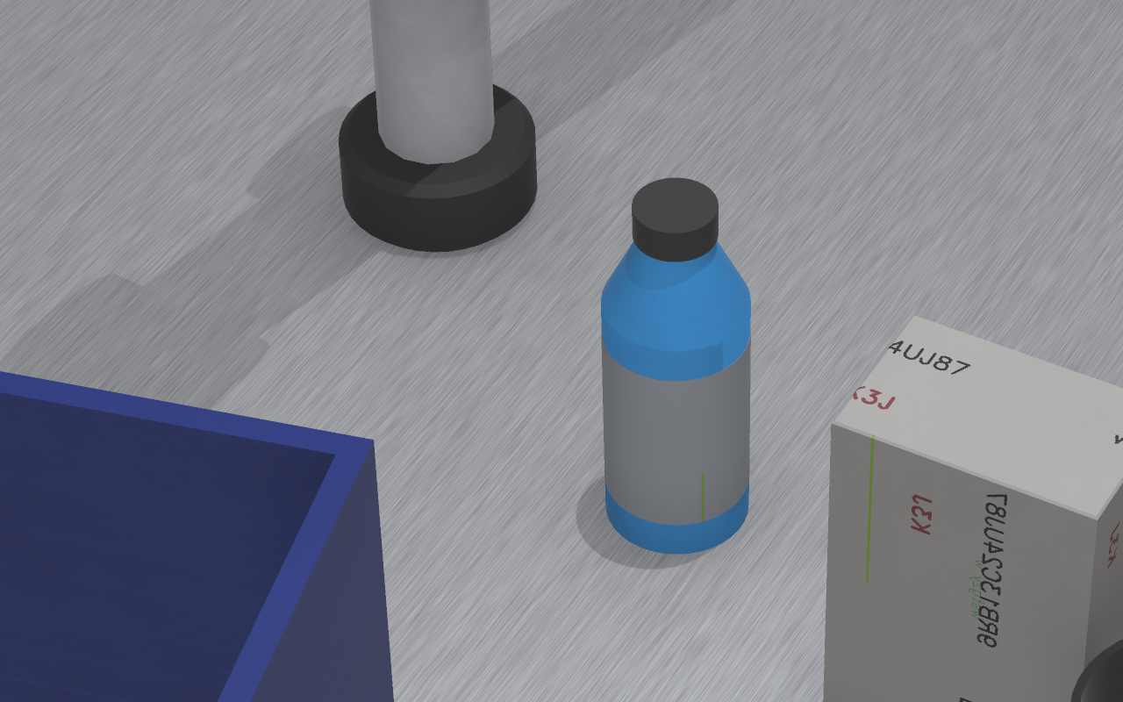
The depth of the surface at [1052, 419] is 4.2 feet.
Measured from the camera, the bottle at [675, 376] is 4.6 feet away.
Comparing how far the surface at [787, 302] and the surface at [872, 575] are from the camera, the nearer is the surface at [872, 575].
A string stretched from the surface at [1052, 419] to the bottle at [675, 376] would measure 0.5 feet.
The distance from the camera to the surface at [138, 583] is 4.0 feet.
